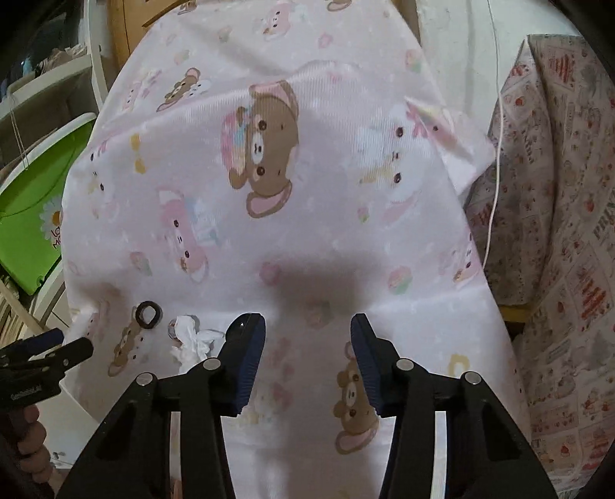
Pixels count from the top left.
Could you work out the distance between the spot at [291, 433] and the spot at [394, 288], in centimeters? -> roughly 15.5cm
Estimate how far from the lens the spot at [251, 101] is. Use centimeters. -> roughly 11.6cm
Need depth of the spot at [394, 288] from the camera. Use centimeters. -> roughly 20.8cm
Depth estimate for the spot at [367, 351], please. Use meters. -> roughly 0.086m
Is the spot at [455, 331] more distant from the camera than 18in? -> nope
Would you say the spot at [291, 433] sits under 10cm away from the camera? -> nope
